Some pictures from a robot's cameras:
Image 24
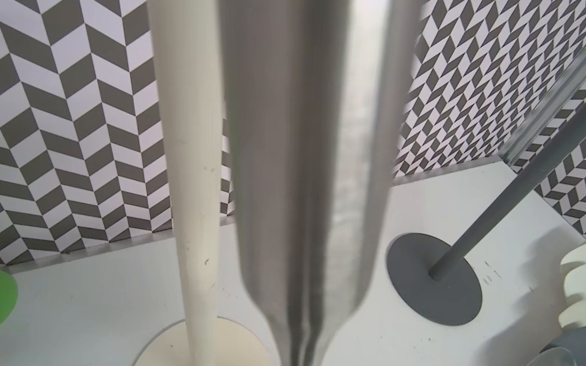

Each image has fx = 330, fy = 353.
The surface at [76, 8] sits 0.239 metres from the camera.
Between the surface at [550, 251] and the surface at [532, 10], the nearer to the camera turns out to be the surface at [532, 10].
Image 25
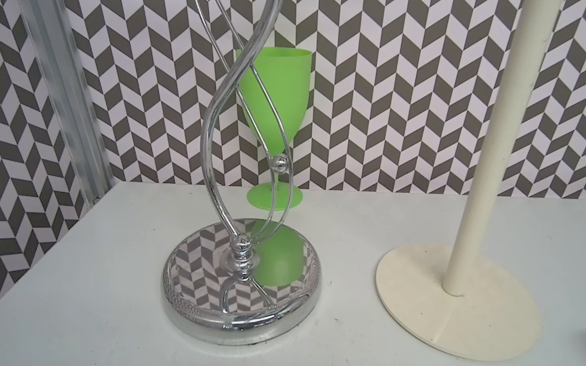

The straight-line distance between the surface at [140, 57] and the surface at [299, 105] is 0.234 metres.
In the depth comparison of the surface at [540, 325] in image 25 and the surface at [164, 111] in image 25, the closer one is the surface at [540, 325] in image 25.
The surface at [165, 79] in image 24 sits 0.097 metres from the camera.
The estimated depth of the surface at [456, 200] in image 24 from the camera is 0.612 metres.
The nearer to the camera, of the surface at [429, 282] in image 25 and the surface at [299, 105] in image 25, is the surface at [429, 282] in image 25.
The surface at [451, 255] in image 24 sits 0.454 metres from the camera.
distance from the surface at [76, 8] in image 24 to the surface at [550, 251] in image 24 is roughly 0.717 metres
